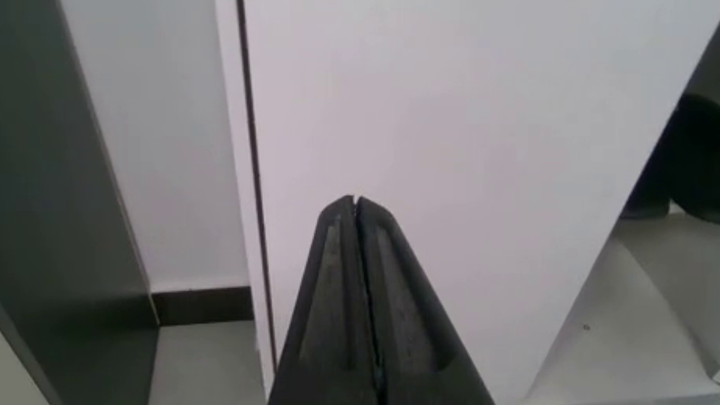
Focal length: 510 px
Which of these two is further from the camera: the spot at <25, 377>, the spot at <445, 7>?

spot at <25, 377>

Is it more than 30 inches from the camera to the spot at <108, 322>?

no

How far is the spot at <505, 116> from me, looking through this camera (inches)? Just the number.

12.8

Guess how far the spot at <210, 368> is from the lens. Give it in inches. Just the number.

28.2

